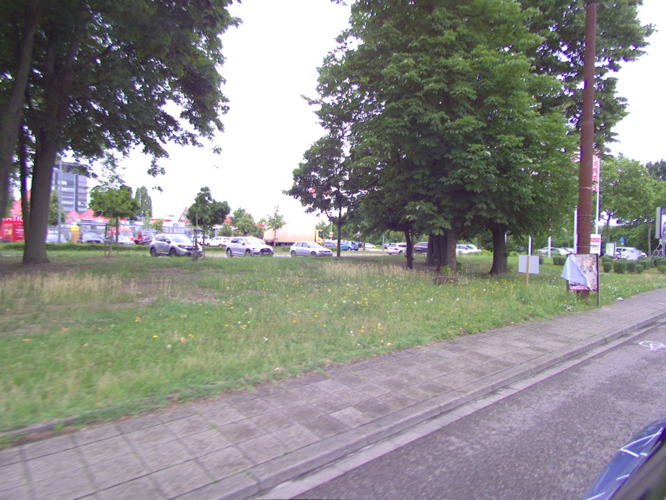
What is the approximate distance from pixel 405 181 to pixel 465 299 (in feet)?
30.0

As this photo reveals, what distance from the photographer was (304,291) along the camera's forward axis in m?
9.68

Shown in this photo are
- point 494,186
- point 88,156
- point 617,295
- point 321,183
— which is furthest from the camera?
point 321,183

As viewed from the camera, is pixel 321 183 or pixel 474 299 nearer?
pixel 474 299

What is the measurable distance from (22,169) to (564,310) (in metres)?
20.8

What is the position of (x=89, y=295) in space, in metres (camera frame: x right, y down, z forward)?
(-5.40, 0.98, 8.79)

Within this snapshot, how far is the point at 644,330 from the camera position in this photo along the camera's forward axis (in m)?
8.41

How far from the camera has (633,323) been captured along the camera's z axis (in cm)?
860

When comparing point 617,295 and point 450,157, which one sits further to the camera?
point 450,157

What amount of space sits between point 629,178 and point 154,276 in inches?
2304

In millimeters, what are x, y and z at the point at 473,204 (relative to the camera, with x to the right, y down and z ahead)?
(5282, -1659, 16093)

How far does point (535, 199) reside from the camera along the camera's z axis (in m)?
16.0

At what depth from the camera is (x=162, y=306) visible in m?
8.06

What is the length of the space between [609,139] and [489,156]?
11.3m

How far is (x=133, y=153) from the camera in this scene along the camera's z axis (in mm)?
17704

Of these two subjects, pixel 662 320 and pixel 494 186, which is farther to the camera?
pixel 494 186

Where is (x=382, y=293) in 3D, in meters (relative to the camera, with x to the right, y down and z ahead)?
(1.09, 0.94, 9.37)

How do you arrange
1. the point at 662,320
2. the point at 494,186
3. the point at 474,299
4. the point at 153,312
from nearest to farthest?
the point at 153,312 < the point at 474,299 < the point at 662,320 < the point at 494,186

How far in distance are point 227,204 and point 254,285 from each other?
34.0 metres

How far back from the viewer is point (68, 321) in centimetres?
611

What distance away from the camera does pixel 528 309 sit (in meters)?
8.64

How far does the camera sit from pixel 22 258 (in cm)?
1708

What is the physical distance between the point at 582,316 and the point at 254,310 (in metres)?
6.68
